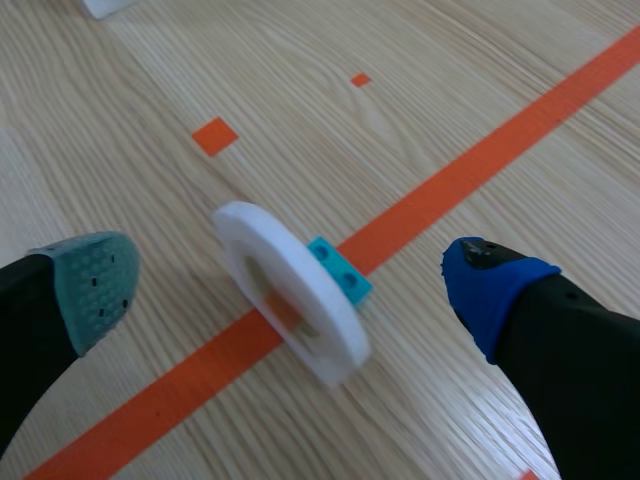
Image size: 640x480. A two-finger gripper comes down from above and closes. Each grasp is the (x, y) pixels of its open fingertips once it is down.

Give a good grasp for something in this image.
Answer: [[256, 293], [321, 236]]

